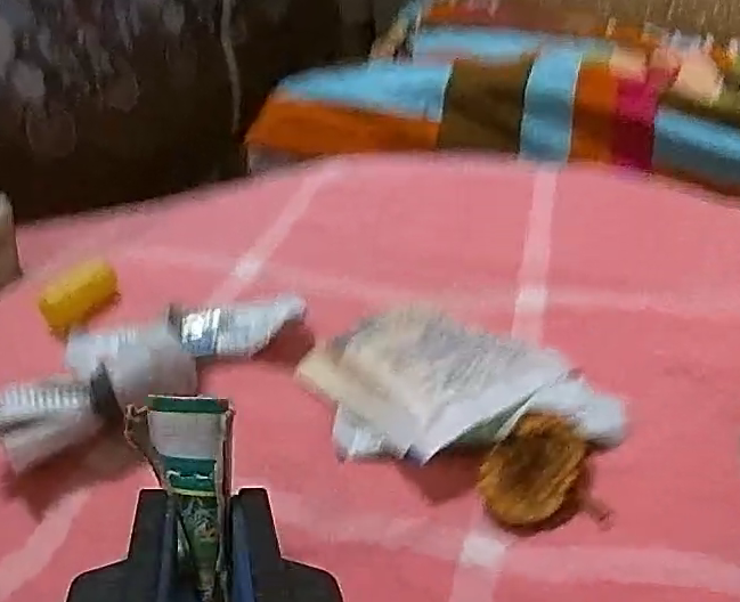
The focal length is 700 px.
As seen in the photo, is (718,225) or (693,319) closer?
(693,319)

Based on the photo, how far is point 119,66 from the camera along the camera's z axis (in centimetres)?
99.1

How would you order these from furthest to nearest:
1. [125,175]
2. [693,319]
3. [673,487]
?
[125,175] → [693,319] → [673,487]

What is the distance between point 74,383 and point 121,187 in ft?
3.046

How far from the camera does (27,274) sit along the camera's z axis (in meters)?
0.309

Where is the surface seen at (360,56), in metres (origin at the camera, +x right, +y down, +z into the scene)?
(-0.003, -0.754, 2.099)

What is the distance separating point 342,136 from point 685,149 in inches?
12.42

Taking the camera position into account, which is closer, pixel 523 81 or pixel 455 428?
pixel 455 428

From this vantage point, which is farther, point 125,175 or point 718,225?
point 125,175

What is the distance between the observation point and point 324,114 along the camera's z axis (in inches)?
25.29

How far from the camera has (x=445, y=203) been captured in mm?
297

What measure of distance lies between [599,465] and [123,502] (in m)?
0.124

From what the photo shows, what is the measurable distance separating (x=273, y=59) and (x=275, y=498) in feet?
4.681

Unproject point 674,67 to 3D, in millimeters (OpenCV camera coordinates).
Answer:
(340, -245, 680)

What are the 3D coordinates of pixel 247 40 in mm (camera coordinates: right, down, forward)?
(-227, -530, 1345)

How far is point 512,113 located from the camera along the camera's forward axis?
0.606m

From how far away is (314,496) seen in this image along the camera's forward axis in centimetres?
17.3

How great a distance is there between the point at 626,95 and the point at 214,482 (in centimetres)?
59.0

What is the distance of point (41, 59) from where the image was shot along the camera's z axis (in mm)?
844

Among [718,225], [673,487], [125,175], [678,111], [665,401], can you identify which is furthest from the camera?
[125,175]

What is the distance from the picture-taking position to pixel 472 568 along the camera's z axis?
0.497 ft

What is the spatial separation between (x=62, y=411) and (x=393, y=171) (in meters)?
0.203

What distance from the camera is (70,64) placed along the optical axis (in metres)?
0.897
